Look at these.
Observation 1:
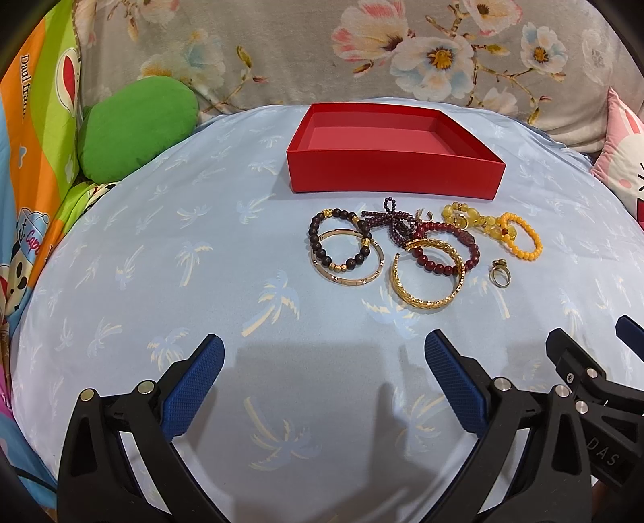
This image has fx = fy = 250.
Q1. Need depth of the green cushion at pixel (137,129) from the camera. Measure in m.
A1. 0.375

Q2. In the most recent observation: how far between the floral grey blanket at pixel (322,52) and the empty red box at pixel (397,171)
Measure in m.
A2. 0.448

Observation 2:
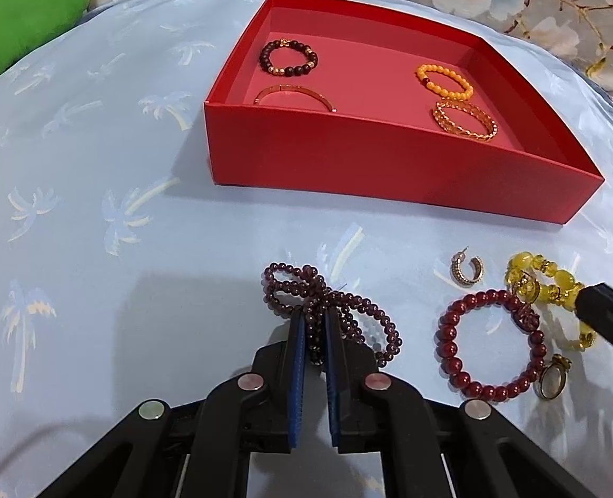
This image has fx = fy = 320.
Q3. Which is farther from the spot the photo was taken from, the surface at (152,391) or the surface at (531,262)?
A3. surface at (531,262)

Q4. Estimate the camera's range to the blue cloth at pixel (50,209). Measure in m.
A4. 0.141

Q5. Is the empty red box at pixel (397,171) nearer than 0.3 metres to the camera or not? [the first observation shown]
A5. yes

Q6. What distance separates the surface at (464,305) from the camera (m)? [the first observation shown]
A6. 0.160

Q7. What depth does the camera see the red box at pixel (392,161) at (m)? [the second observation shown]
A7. 0.143

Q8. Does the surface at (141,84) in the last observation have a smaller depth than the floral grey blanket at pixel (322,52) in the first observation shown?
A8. yes

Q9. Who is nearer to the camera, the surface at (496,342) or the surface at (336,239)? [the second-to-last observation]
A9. surface at (496,342)

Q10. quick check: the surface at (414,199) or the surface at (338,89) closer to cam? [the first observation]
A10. surface at (414,199)

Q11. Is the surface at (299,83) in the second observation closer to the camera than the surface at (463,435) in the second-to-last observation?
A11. no

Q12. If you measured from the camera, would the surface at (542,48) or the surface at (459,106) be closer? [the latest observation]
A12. surface at (459,106)

